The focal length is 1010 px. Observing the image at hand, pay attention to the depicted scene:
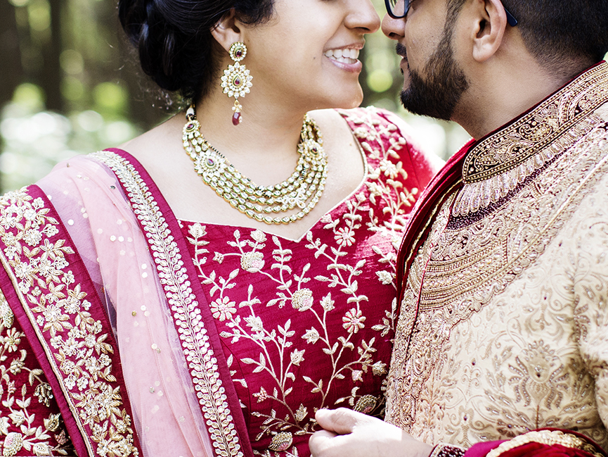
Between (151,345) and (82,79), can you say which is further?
(82,79)

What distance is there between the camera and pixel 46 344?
1.81 meters

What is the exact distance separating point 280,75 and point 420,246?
44 cm

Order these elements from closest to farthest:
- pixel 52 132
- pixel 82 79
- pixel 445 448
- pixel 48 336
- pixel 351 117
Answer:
pixel 445 448 → pixel 48 336 → pixel 351 117 → pixel 52 132 → pixel 82 79

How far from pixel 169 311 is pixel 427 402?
497mm

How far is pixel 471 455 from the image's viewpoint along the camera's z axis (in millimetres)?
1439

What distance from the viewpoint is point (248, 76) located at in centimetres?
202

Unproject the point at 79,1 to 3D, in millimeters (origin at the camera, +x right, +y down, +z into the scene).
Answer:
(-5798, -5847, 25704)

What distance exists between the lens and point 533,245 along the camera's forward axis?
153 cm

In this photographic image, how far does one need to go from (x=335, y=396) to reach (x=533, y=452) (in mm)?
586

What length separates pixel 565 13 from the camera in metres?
1.59

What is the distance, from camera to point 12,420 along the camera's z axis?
6.00 feet

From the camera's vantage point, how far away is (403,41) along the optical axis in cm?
174

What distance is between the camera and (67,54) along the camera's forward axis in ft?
81.4

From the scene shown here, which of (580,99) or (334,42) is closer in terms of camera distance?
(580,99)

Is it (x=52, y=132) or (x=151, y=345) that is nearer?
(x=151, y=345)

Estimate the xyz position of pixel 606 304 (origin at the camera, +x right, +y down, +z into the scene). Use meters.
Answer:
(0.41, 0.10, 1.41)

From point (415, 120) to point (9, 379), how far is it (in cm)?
791

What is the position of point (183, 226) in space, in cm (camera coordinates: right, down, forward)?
(-23, 0, 192)

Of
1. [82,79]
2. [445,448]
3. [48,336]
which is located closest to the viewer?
[445,448]

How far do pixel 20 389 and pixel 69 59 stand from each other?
82.8ft

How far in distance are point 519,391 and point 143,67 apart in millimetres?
1090

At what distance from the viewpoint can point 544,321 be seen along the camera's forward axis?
1.48 m
